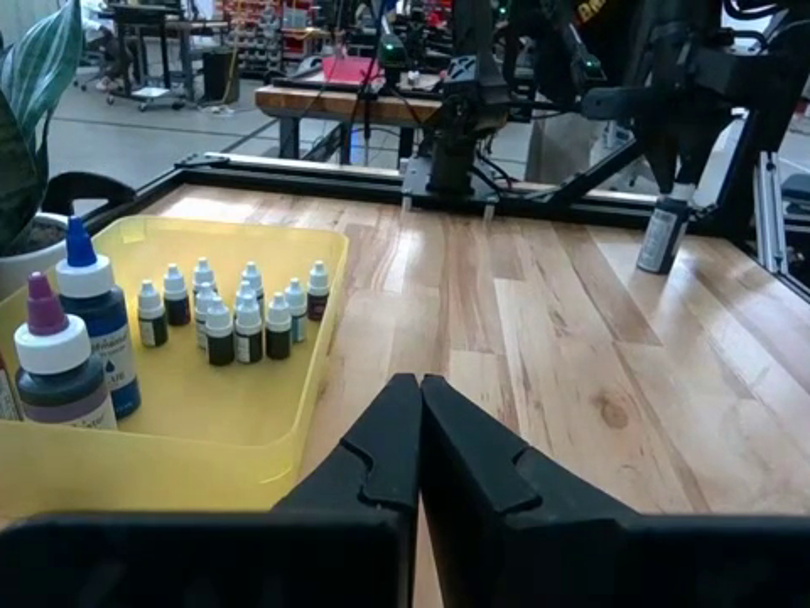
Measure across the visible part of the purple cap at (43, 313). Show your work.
Real size ≈ 2.2 cm
Endpoints: (29, 282), (52, 333)
Apparent size = sqrt((52 - 29)^2 + (333 - 282)^2) = 56 px
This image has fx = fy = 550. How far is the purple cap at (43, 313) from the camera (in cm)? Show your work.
Distance = focal length * real size / apparent size = 550 * 2.2 / 56 = 21.6 cm
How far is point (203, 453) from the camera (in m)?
0.22
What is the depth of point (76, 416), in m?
0.23
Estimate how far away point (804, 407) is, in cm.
38.5
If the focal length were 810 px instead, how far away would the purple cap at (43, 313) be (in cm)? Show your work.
Distance = focal length * real size / apparent size = 810 * 2.2 / 56 = 31.8 cm
